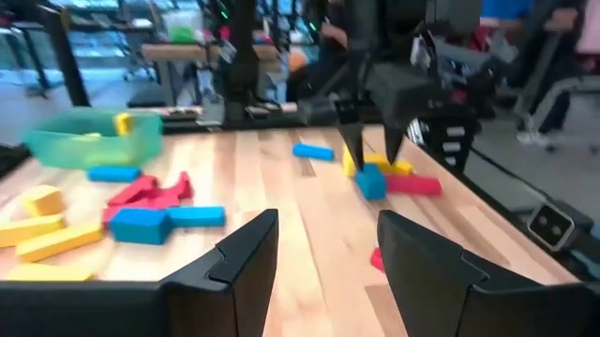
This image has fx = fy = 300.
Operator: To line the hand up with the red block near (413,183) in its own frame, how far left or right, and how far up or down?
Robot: Right 158mm and down 121mm
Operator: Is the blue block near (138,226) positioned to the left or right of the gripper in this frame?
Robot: Left
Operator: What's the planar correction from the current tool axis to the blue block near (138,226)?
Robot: Left 197mm and down 119mm
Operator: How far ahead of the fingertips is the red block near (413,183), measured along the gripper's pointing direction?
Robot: Roughly 333mm
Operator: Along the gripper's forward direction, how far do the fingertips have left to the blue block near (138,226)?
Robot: Roughly 202mm
